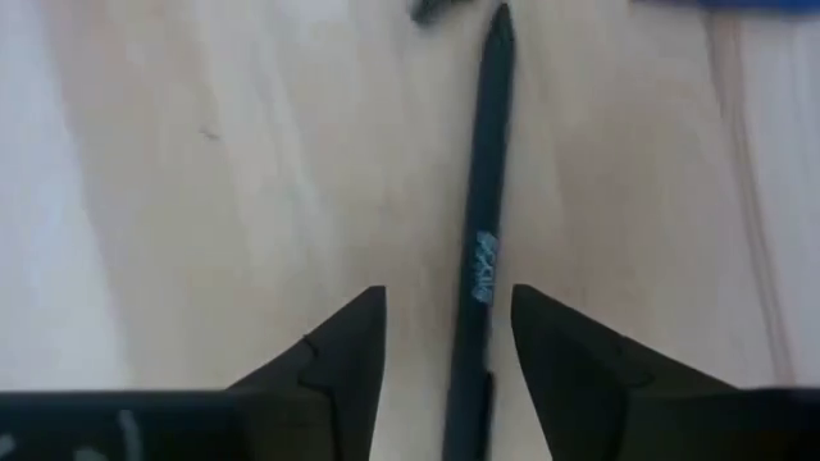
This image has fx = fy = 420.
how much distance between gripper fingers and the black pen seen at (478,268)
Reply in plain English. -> From the fingertips, the distance to the black pen seen at (478,268) comes to 0.014 meters.
